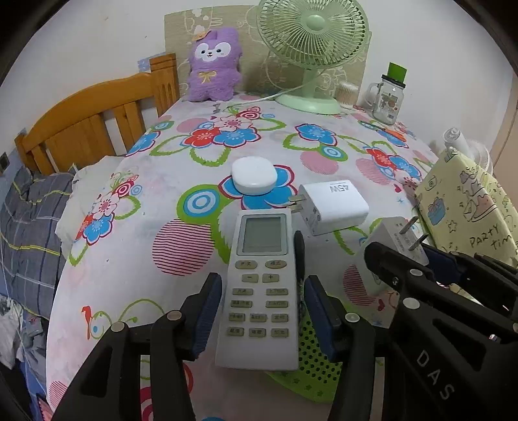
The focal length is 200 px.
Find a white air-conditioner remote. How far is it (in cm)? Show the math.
Location: (263, 285)
Edges: (226, 288), (297, 290)
Apparent size = sqrt((297 - 226)^2 + (290 - 288)^2) = 71 px
Real size ≈ 3.9 cm
Depth = focal length * real size / apparent size = 200 * 3.9 / 71 = 11.0 cm
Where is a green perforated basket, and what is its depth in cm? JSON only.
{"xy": [311, 366], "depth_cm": 10.1}
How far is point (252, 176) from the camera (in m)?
0.20
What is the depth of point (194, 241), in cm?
16.3
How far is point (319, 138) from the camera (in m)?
0.29
